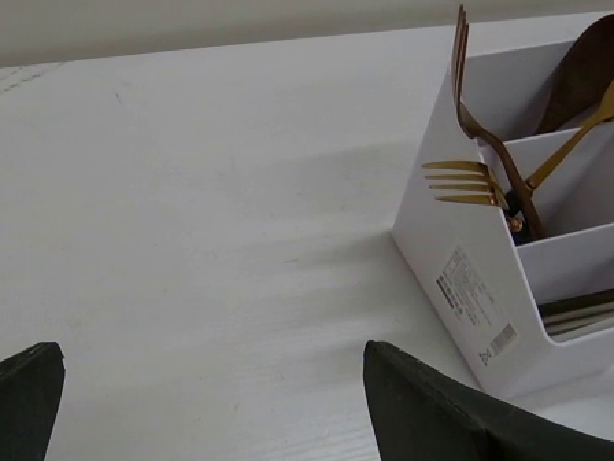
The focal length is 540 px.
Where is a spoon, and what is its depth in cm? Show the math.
Pixel: (602, 50)
Edge pixels: (561, 62), (605, 91)
Span in the image = √((605 − 561)² + (91 − 62)²) = 53 px
Real span ≈ 3.0 cm
Distance = focal length × real span ÷ span in the image = 540 × 3.0 ÷ 53 = 30.6 cm
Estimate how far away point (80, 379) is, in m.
0.32
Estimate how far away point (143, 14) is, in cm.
49.6
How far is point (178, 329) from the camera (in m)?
0.34
